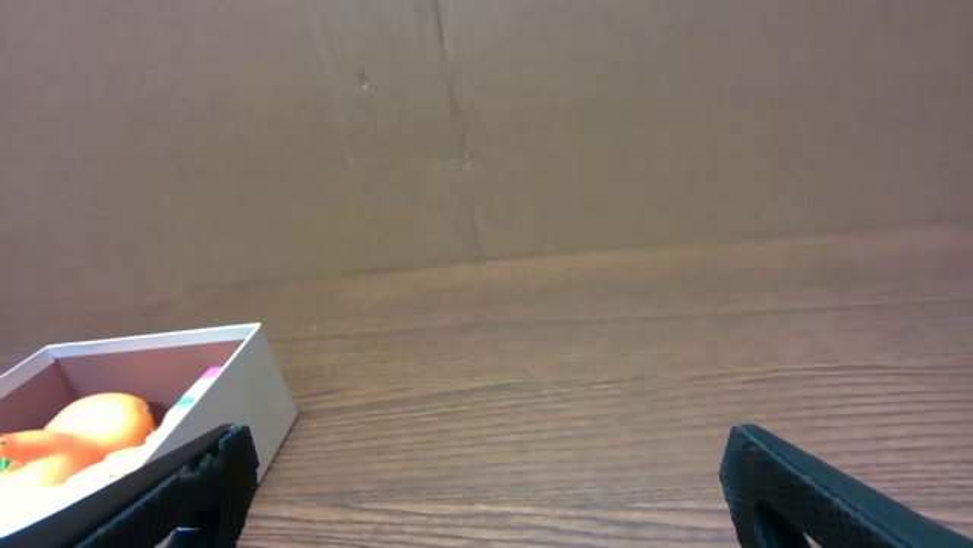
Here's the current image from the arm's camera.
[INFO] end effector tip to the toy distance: 0.386 m
